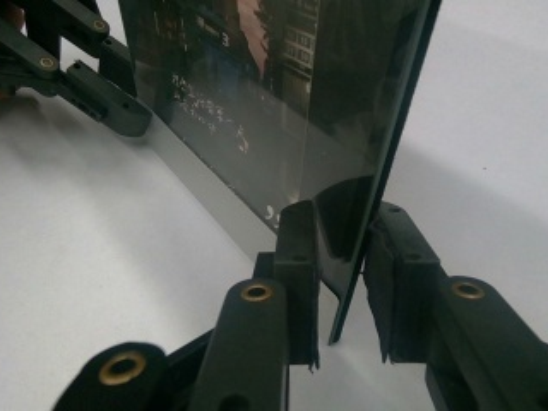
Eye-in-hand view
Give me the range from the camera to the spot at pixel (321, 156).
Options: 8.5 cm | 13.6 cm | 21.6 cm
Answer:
8.5 cm
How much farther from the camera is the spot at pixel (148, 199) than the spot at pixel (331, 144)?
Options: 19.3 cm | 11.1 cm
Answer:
11.1 cm
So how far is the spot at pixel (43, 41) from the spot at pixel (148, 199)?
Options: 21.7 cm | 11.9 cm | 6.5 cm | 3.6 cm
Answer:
11.9 cm
